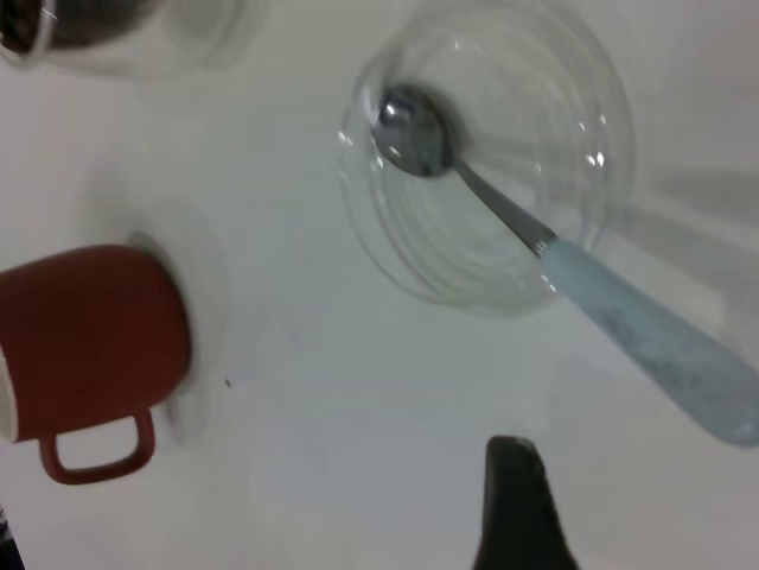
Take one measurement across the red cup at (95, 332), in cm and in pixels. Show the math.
Physical size ≈ 12.3 cm
Endpoints: (95, 247), (95, 481)
Size in pixels = 481 − 247 = 234 px
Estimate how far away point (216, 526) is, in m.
0.41
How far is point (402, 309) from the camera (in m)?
0.25
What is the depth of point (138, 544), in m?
0.52
